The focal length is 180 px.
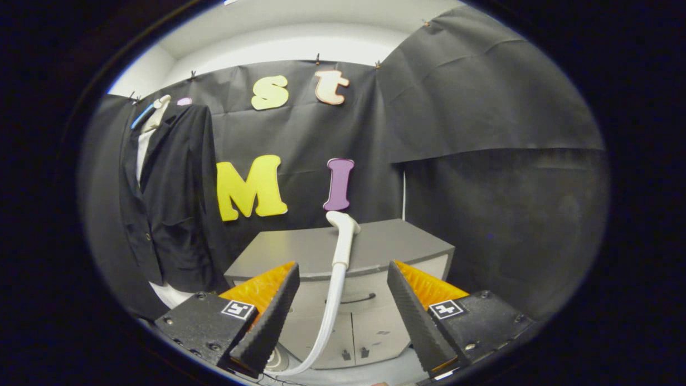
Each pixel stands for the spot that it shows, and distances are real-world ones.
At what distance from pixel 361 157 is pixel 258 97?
696 mm

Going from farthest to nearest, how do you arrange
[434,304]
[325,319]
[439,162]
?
[439,162], [325,319], [434,304]

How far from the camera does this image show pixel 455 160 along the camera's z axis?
55.0 centimetres

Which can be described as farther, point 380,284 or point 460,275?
point 460,275

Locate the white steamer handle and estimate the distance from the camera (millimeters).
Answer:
[342, 241], 399 millimeters

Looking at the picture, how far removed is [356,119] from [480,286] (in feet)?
3.517

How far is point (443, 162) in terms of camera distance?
621 mm

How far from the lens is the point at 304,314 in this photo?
33.3 cm

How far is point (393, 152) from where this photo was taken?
88.7 centimetres

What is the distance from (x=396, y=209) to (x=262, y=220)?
27.90 inches

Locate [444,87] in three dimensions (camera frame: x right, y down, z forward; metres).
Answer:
(0.368, -0.445, 0.463)

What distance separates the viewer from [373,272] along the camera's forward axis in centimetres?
34.6

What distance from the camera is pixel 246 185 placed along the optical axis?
769 mm

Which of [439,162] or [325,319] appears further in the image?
[439,162]

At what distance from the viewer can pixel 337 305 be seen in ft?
0.850

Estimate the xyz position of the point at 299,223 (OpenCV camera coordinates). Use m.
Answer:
(-0.222, 0.175, 0.886)

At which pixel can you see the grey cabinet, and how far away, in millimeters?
(408,248), 422 millimeters

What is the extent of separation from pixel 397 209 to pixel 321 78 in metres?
0.972

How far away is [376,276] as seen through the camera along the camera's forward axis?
13.79 inches
